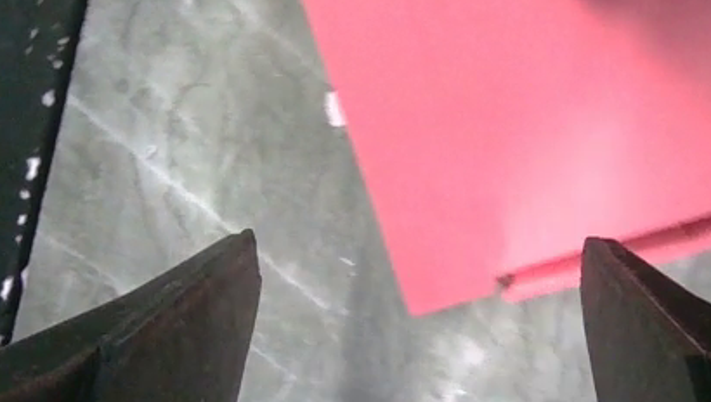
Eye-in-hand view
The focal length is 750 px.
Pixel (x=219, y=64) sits 21 cm from the camera.
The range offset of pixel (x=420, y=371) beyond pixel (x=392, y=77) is 5 cm.
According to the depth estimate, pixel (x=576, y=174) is 18 cm from the camera.
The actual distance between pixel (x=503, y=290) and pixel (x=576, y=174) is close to 3 cm.
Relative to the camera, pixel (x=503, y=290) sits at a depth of 19 cm.
